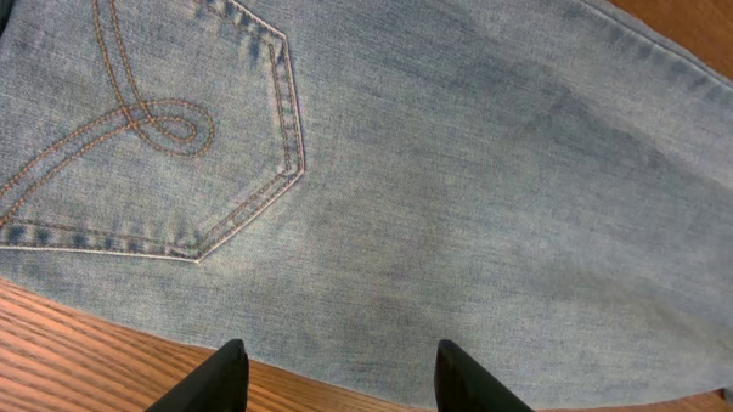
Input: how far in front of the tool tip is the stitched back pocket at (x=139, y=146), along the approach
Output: About 108 millimetres
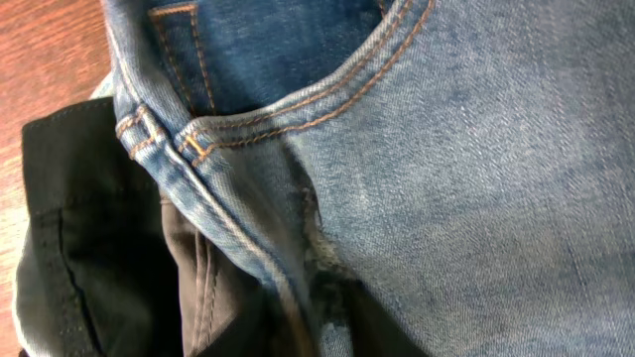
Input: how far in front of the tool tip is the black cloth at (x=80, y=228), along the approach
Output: About 18 millimetres
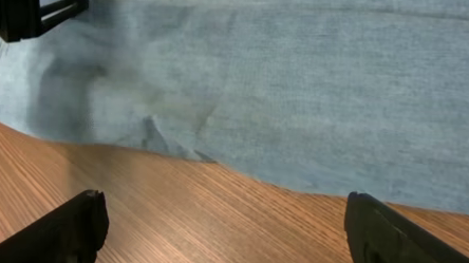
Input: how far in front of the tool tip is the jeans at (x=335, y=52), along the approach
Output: About 186 millimetres
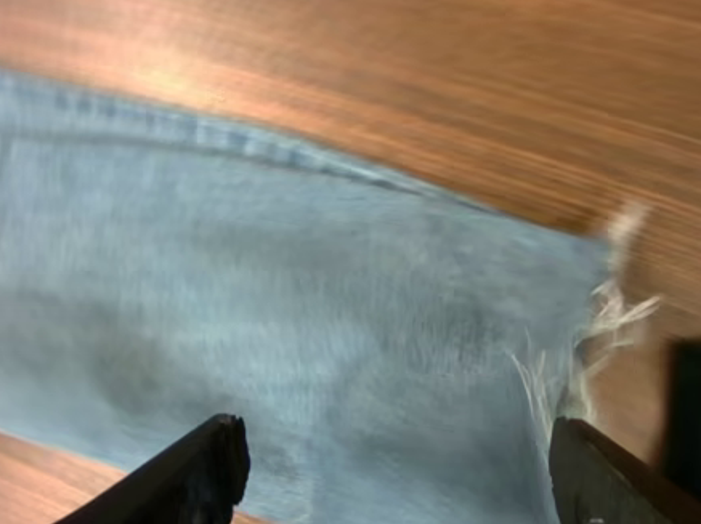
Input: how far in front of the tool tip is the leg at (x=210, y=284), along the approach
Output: About 148 millimetres
